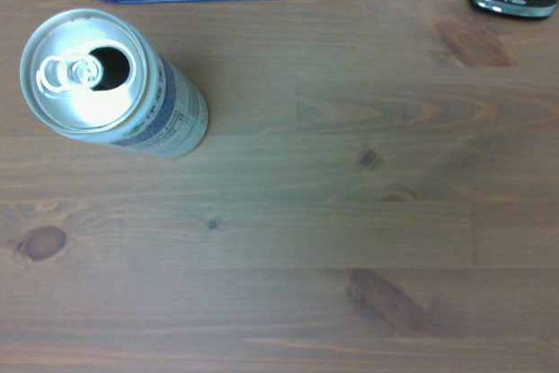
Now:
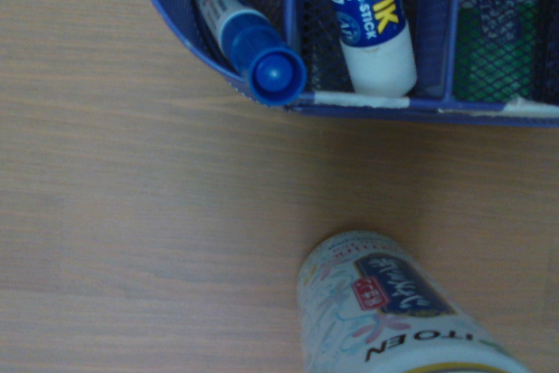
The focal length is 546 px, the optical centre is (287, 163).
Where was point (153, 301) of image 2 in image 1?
[33, 139]
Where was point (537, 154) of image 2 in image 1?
[280, 17]
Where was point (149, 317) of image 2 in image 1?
[31, 150]
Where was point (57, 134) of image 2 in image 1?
out of view
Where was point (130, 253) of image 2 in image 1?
[16, 107]
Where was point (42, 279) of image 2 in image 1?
out of view
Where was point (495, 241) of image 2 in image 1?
[258, 78]
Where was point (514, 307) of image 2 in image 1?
[276, 122]
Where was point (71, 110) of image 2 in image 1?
out of view
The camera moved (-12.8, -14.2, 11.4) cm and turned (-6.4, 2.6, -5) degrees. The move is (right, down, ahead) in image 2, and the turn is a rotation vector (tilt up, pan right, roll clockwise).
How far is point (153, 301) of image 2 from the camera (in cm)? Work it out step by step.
Same point in image 1: (33, 139)
Lens distortion: small
Corrected for the turn = (33, 139) rotated by (6.4, -2.6, 5) degrees = (4, 52)
Shift in y = 52 - 301 = -249 px
Pixels from centre = 52 - 163 = -111 px
Depth = (focal length * move down - pixels from centre * move ahead) / shift = (546 * (-14.2) - (-111) * 11.4) / (-249) = (-7753.2 - (-1265.4)) / (-249) = -6487.8 / (-249) = 26.1 cm
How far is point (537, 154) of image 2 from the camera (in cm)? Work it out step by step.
Same point in image 1: (280, 17)
Lens distortion: small
Corrected for the turn = (280, 17) rotated by (6.4, -2.6, 5) degrees = (270, -52)
Shift in x = 270 - 537 = -267 px
Pixels from centre = 270 - 287 = -17 px
Depth = (focal length * move right - pixels from centre * move ahead) / shift = (546 * (-12.8) - (-17) * 11.4) / (-267) = (-6988.8 - (-193.8)) / (-267) = -6795 / (-267) = 25.4 cm
